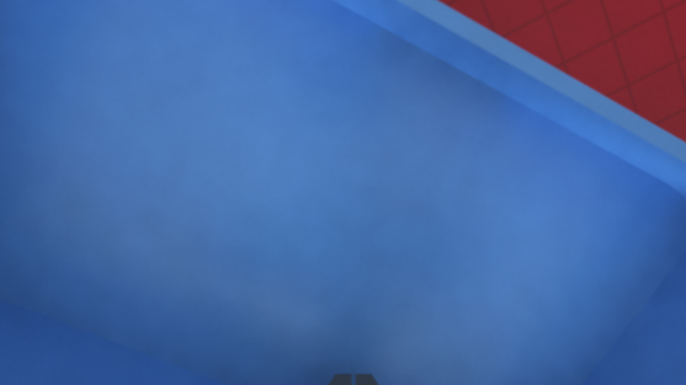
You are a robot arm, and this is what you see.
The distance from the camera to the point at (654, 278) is 102mm.
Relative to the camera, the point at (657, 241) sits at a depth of 99mm.
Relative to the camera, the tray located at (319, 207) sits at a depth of 97mm.
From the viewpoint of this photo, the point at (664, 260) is 101mm away.
